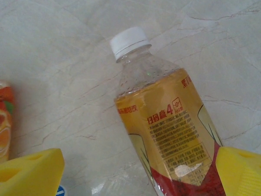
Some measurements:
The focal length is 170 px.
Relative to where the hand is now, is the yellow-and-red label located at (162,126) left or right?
right
